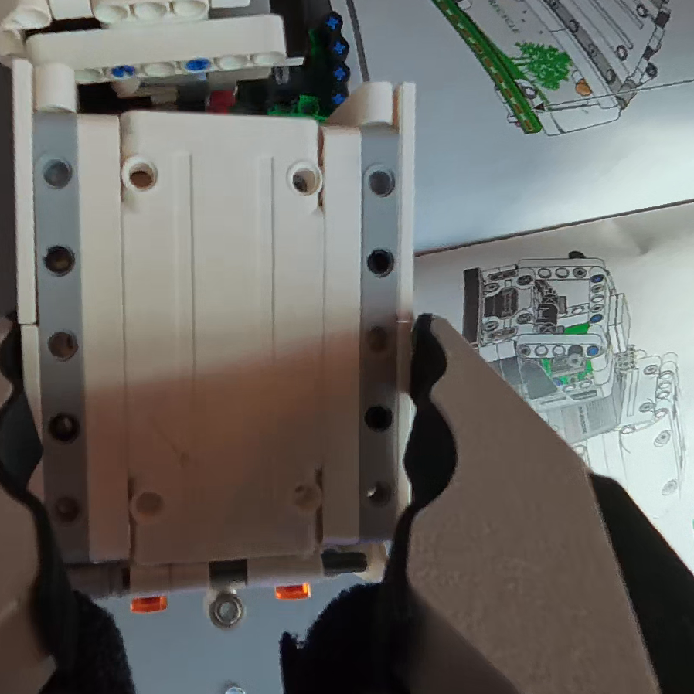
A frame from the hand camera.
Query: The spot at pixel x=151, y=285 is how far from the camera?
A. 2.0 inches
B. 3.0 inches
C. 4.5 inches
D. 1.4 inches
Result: C.
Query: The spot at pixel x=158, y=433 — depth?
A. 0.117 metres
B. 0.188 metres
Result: A.
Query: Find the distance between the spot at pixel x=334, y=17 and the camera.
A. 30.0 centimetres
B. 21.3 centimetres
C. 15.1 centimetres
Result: B.
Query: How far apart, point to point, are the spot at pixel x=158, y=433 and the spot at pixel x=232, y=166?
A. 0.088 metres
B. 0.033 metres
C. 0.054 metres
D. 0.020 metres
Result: C.
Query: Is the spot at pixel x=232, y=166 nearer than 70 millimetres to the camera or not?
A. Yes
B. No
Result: B.
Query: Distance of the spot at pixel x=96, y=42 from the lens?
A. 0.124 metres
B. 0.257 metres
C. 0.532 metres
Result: A.
